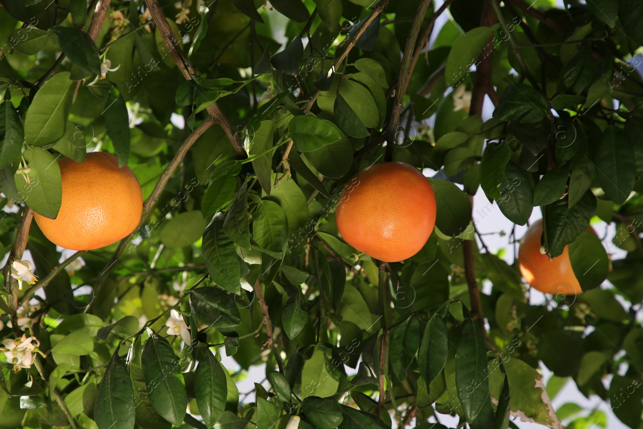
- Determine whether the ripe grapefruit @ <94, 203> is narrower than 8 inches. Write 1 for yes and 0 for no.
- 1
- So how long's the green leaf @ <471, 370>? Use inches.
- 4 inches
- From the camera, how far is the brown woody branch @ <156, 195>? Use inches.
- 29 inches
